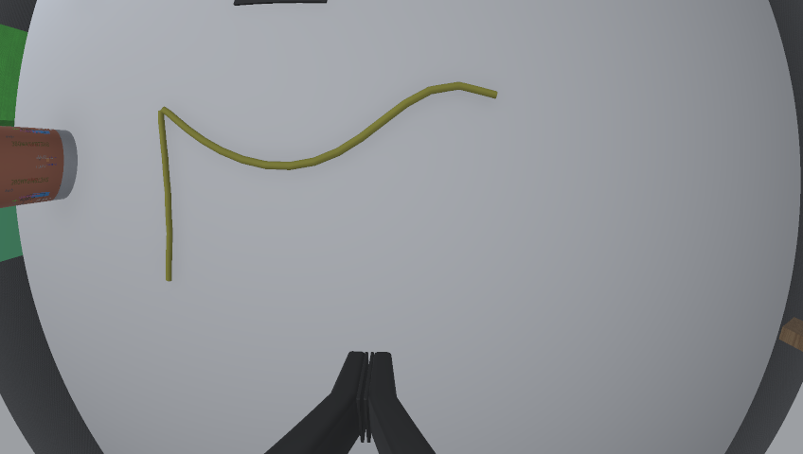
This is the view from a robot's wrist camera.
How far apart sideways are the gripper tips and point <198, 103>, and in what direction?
left by 0.110m
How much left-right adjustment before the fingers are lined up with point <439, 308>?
right by 0.032m
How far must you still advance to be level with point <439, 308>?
0.075m
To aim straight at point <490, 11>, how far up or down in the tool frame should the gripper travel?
up by 0.159m
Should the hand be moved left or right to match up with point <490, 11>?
right
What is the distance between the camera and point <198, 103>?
0.154m
